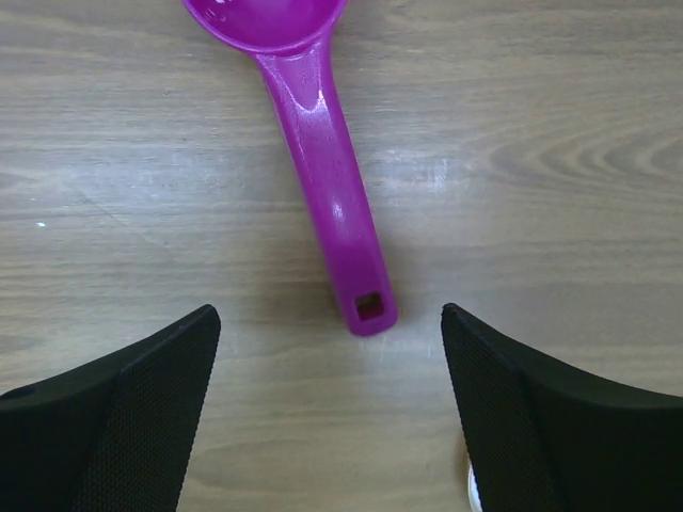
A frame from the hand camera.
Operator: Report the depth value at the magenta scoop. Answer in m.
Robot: 0.14 m.
